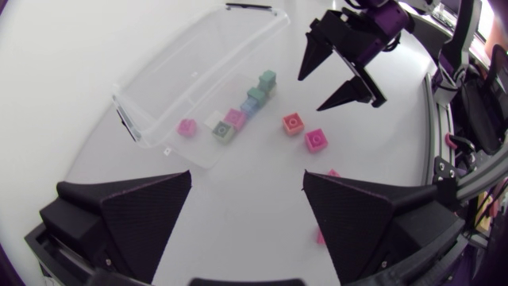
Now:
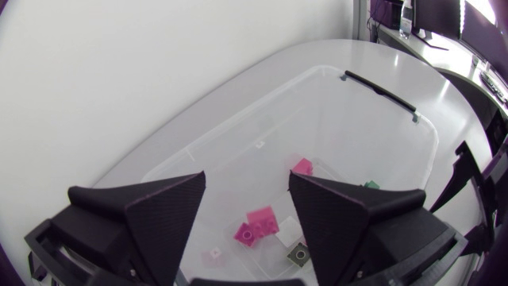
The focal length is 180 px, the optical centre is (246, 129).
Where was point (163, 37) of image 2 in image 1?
[119, 20]
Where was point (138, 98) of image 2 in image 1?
[106, 69]
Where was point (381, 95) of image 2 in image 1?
[246, 8]
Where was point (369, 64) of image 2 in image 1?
[291, 8]
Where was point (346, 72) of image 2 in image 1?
[227, 4]
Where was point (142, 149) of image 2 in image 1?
[114, 108]
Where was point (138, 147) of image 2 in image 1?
[111, 108]
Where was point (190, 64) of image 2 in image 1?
[141, 36]
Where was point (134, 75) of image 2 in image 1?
[101, 52]
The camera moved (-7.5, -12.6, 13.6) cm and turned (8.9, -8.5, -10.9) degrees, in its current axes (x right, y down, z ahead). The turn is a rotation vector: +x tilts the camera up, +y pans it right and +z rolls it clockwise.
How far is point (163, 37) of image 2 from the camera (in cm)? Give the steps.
In image 1: (119, 20)
Lens distortion: too large to triangulate
Depth by eye ≈ 38.5 cm
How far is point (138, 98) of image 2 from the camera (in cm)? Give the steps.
In image 1: (106, 69)
Lens distortion: too large to triangulate
Depth by eye ≈ 41.5 cm
